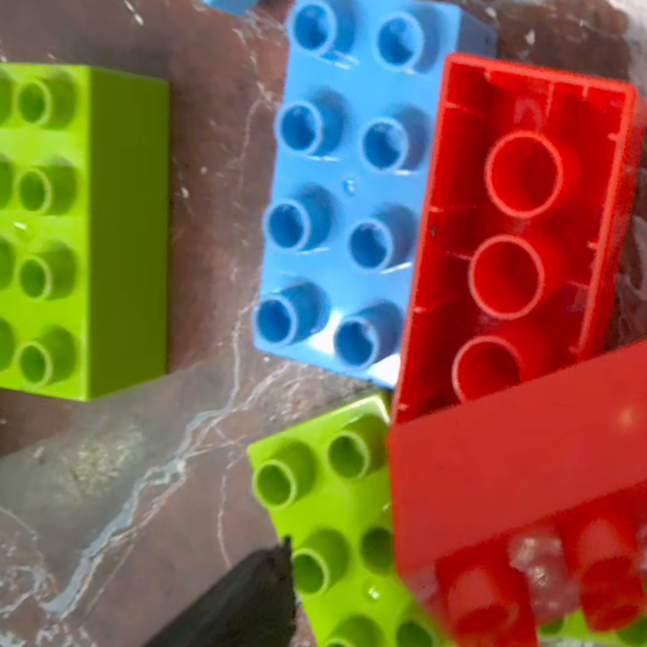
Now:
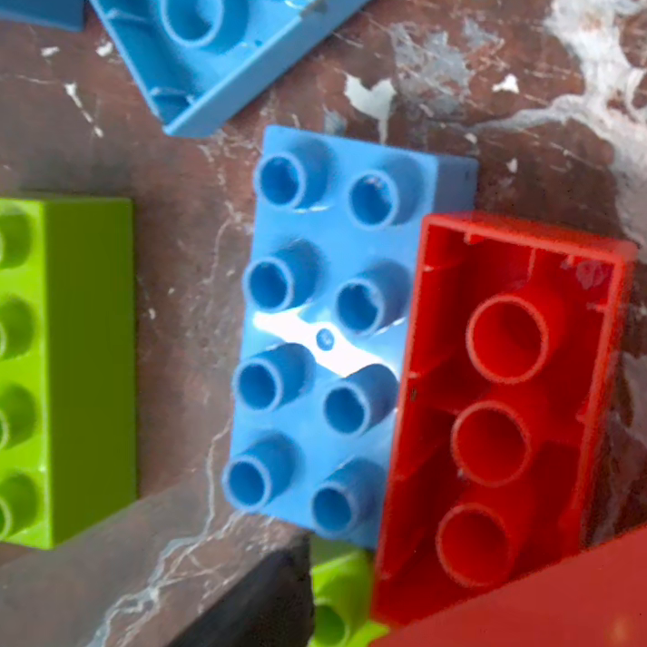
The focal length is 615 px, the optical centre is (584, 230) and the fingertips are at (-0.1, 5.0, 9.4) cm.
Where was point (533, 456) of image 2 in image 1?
[546, 290]
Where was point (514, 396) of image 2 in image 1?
[530, 229]
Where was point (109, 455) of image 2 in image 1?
[143, 317]
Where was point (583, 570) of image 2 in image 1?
[592, 370]
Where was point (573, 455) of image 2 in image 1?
[585, 284]
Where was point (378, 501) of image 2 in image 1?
[399, 336]
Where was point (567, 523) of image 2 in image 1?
[578, 349]
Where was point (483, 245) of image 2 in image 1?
[502, 83]
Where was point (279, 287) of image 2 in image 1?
[308, 132]
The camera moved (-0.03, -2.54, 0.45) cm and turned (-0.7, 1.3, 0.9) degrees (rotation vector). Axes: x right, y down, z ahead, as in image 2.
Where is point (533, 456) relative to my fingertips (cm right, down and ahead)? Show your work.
In image 1: (546, 290)
Lens distortion: small
Corrected for the turn = (546, 290) rotated by (0.7, -1.3, -0.9) degrees = (533, 283)
Shift in y = 283 - 456 = -173 px
Pixels from centre = 283 - 230 = 53 px
Depth = (focal length · move down - pixels from centre · move ahead) / shift = (615 · (-2.54) - 53 · 0.45) / (-173) = (-1562.1 - 23.85) / (-173) = -1585.95 / (-173) = 9.2 cm
Right of the camera ≈ -0.8 cm
Down from the camera ≈ 3.1 cm
Offset = (right, down, depth) - fingertips = (-0.8, 3.1, 9.2) - (-0.1, 5.0, 9.4) = (-0.7, -1.9, -0.2) cm
Would closing now pinch that exact spot? no
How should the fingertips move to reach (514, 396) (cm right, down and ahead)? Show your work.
In image 1: (530, 229)
Lens distortion: small
Corrected for the turn = (530, 229) rotated by (0.7, -1.3, -0.9) degrees = (516, 222)
Shift in y = 222 - 396 = -174 px
Pixels from centre = 222 - 230 = -8 px
Depth = (focal length · move down - pixels from centre · move ahead) / shift = (615 · (-2.54) - (-8) · 0.45) / (-174) = (-1562.1 - (-3.6)) / (-174) = -1558.5 / (-174) = 9.0 cm
Right of the camera = (x - centre x) · depth / focal length = (514 - 584) · 9.0 / 615 = -1.0 cm
Down from the camera = (y - centre y) · depth / focal length = (396 - 230) · 9.0 / 615 = 2.4 cm
Offset = (right, down, depth) - fingertips = (-1.0, 2.4, 9.0) - (-0.1, 5.0, 9.4) = (-0.9, -2.6, -0.4) cm
Would closing now pinch that exact spot? no
